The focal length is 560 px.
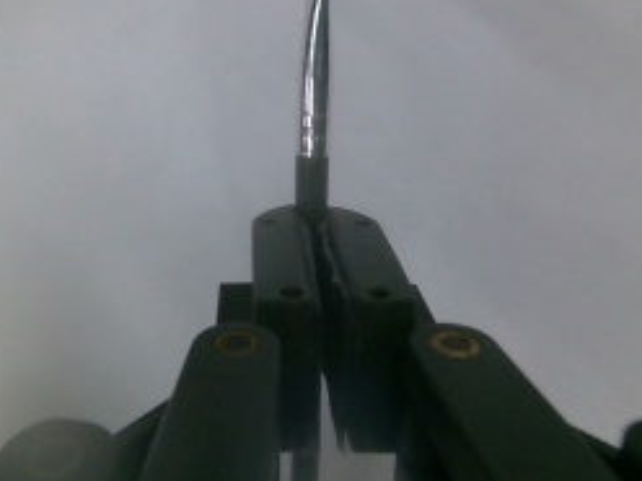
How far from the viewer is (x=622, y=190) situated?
0.510ft

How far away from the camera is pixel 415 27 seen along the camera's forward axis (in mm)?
155

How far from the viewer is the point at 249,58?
154mm

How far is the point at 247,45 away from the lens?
0.504 feet

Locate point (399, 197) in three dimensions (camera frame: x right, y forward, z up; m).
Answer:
(0.021, 0.155, 0.012)

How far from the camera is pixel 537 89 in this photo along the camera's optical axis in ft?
0.509

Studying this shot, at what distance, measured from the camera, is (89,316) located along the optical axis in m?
0.153

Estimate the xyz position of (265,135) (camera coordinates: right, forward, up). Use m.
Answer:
(-0.016, 0.154, 0.029)

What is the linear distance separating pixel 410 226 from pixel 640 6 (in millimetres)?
84

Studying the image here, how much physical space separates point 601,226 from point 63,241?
146 mm

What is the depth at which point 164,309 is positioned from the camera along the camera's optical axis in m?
0.153

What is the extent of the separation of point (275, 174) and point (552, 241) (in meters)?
0.075

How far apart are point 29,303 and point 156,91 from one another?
7.0cm

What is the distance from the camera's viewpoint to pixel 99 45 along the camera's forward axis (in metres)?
0.153

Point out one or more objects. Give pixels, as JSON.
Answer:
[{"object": "thin makeup brush", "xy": [314, 78]}]
